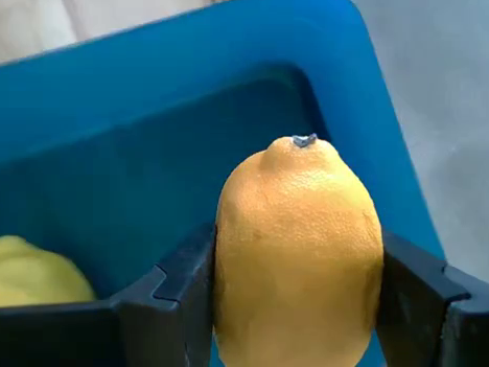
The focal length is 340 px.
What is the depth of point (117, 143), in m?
0.160
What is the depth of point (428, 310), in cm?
6.6
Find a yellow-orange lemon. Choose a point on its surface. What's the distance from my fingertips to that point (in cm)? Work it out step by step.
Where the fingertips would meet: pixel (299, 237), depth: about 10.9 cm
Yellow-orange lemon: pixel (298, 251), depth: about 7.5 cm
Ahead = object depth - fingertip depth = 7.5 - 10.9 = -3.4 cm
Right of the fingertips: about -0.4 cm
Down from the fingertips: about -0.3 cm
Straight-line distance = sqrt(ahead^2 + right^2 + down^2) = sqrt((-3.4)^2 + (-0.4)^2 + (-0.3)^2) = 3.4 cm
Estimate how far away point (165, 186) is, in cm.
16.4
